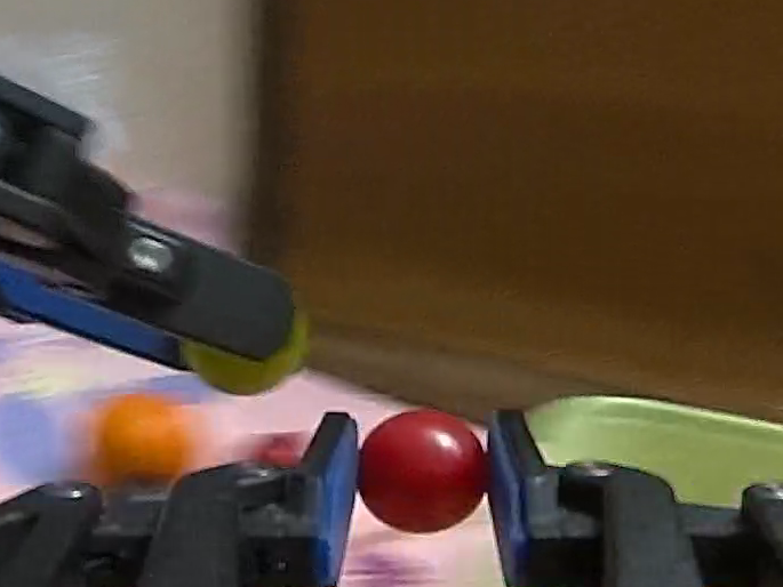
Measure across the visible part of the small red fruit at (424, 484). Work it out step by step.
Physical size ≈ 2.1 cm
Edges: (424, 409), (424, 535)
Apparent size = 535 − 409 = 126 px
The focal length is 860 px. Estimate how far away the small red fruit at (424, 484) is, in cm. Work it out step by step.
Distance from the camera = focal length × physical size / apparent size = 860 × 2.1 / 126 = 14.3 cm
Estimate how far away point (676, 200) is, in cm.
37.4
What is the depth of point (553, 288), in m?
0.40
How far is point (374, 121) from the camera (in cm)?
42.7
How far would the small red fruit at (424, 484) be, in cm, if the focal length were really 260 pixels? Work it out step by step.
Distance from the camera = focal length × physical size / apparent size = 260 × 2.1 / 126 = 4.3 cm
